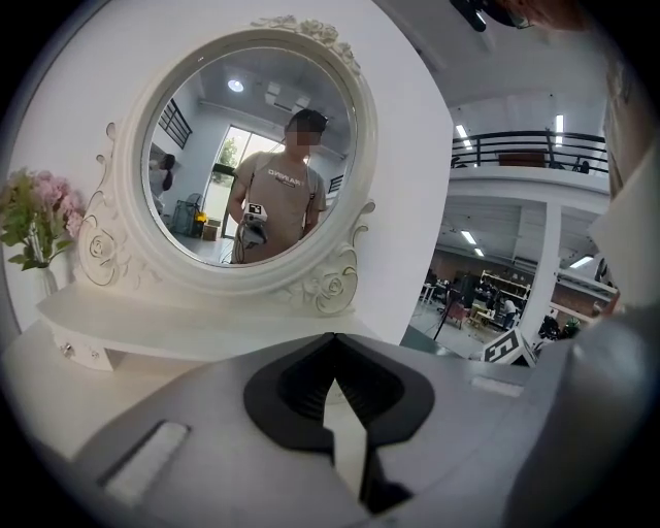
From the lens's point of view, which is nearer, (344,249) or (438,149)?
(344,249)

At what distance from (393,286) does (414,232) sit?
0.773 ft

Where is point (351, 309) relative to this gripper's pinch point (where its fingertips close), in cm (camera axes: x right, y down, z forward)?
(4.6, 9.0, 32.8)

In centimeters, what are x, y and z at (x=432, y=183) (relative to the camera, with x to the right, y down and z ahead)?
(45.9, -35.6, 60.0)

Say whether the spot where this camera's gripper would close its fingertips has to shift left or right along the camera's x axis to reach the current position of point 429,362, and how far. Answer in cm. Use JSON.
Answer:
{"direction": "right", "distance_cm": 3.7}

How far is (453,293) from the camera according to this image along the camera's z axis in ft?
9.481

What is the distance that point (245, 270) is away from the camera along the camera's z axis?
10.82 inches

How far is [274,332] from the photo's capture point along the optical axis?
28.7 cm

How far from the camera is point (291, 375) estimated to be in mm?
60

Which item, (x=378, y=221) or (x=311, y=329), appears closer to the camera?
(x=311, y=329)

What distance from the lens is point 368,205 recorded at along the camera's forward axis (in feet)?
1.193

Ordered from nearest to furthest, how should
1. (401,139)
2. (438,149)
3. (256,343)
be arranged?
1. (256,343)
2. (401,139)
3. (438,149)

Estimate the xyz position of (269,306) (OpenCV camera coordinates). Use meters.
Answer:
(-0.137, 0.101, 0.319)

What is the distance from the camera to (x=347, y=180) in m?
0.339

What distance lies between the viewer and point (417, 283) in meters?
0.729

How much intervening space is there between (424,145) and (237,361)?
2.660ft

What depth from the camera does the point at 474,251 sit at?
418.9cm

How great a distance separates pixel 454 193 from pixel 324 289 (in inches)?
117.66

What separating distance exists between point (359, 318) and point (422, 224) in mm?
478

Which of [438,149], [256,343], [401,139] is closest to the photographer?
[256,343]

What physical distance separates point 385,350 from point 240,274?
0.902ft

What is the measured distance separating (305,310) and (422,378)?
342mm

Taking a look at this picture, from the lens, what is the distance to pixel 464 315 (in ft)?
12.842

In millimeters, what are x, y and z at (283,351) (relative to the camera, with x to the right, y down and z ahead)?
(-27, 50, 77)

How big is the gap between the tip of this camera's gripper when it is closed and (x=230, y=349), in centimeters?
21.7

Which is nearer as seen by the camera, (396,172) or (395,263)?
(396,172)

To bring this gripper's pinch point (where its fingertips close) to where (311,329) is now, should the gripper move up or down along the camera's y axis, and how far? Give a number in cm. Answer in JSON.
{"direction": "down", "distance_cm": 10.4}
